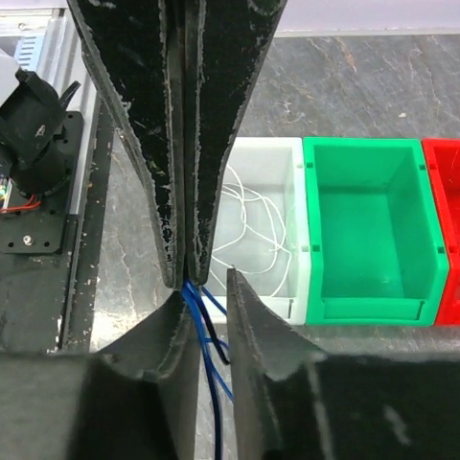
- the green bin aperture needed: 119 millimetres
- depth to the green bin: 440 millimetres
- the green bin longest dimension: 182 millimetres
